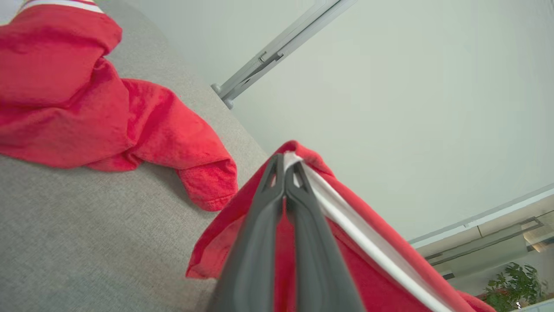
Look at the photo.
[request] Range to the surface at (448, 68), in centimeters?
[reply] Around 60.0cm.
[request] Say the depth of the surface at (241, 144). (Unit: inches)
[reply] Around 16.3in.
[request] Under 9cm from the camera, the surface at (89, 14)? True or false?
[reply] False.
